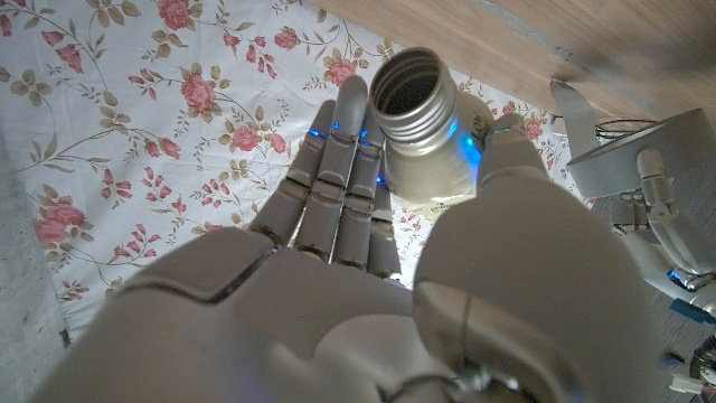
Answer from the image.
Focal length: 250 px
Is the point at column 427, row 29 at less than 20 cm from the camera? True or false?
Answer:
False.
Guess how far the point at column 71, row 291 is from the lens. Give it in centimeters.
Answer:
Approx. 54.4 cm.
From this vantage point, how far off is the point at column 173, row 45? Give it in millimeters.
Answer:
Approx. 443 mm.
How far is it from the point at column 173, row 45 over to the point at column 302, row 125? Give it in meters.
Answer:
Approx. 0.251 m.
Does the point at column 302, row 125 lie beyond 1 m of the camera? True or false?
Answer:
False.
